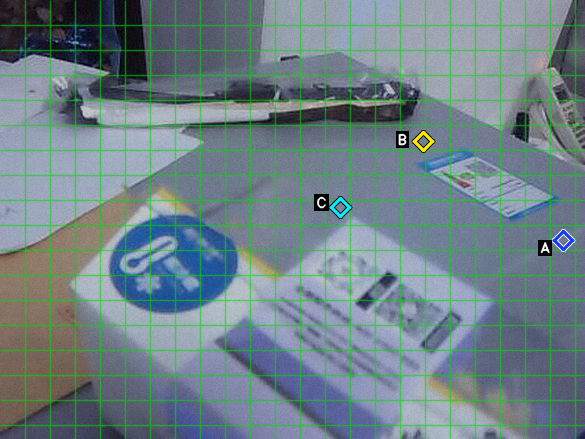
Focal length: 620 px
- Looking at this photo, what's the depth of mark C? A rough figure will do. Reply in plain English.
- Estimated at 0.30 metres.
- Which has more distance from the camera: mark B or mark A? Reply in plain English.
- Mark B is more distant.
